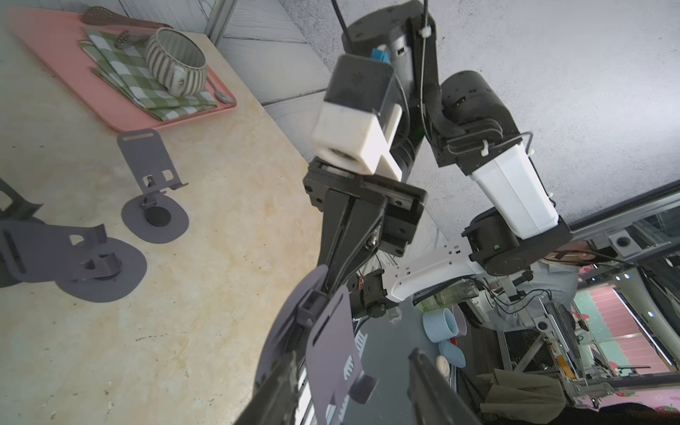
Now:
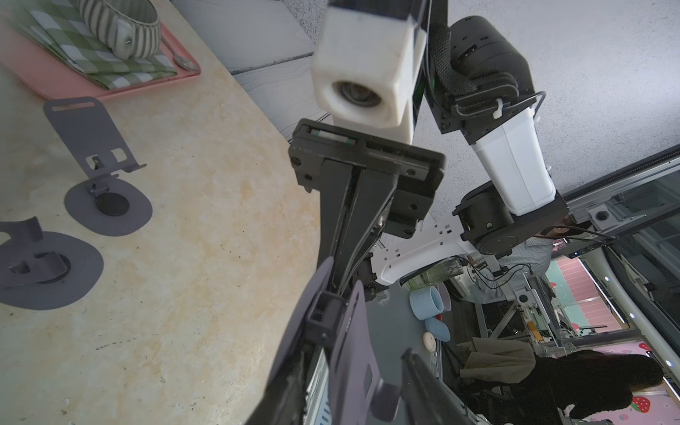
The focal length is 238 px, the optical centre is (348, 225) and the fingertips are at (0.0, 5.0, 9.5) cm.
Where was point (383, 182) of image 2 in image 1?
[372, 210]
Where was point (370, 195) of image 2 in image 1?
[361, 219]
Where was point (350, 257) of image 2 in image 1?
[341, 267]
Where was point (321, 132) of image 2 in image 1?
[329, 167]
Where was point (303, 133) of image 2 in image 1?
[315, 168]
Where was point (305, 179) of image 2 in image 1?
[317, 201]
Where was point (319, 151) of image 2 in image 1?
[325, 182]
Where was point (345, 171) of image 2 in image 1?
[343, 199]
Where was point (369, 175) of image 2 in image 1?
[361, 204]
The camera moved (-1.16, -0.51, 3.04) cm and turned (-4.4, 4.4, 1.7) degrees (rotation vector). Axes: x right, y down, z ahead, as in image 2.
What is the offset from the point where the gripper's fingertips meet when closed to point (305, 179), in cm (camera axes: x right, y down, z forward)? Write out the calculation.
Same point in image 1: (317, 201)
Lens distortion: small
Without the rotation = (317, 201) rotated by (4.4, -4.4, -1.7) degrees = (297, 183)
Shift in x = 297 - 305 = -8 px, too small to triangulate
Estimated depth ≈ 15.7 cm
Right of the camera ≈ -2.8 cm
Down from the camera ≈ -2.8 cm
From the fingertips = (right, down, depth) - fingertips = (-2.8, -2.8, 15.7) - (0.0, 5.0, 9.5) = (-2.8, -7.8, 6.2) cm
Between the fingers? no
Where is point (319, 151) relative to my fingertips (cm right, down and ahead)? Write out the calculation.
Same point in image 1: (325, 182)
Lens distortion: small, but non-square pixels can throw off triangulation
Estimated depth ≈ 14.1 cm
Right of the camera ≈ -1.7 cm
Down from the camera ≈ -4.1 cm
From the fingertips = (right, down, depth) - fingertips = (-1.7, -4.1, 14.1) - (0.0, 5.0, 9.5) = (-1.7, -9.1, 4.6) cm
Between the fingers? no
